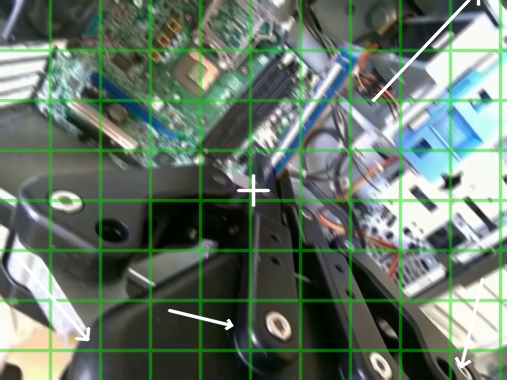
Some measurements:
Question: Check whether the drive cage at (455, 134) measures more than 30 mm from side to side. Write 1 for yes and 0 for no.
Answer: 0

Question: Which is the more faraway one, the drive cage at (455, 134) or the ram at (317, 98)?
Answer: Of the drive cage at (455, 134) and the ram at (317, 98), the camera is farther from the drive cage.

